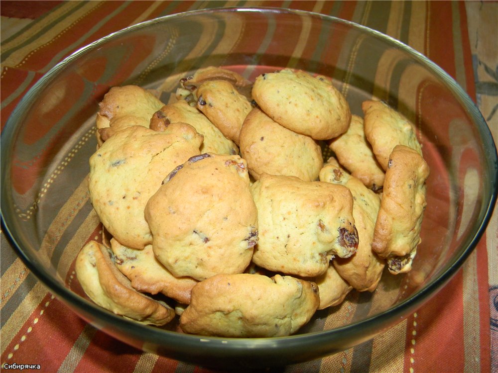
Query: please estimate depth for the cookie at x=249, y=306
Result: 30.9 cm
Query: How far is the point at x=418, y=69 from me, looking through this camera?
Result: 44.3 cm
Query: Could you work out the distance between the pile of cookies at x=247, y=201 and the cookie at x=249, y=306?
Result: 5.7 cm
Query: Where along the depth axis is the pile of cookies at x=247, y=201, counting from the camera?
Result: 33.8 cm
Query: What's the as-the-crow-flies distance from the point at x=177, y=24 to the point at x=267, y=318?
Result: 25.0 cm
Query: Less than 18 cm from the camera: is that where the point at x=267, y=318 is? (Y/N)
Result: N
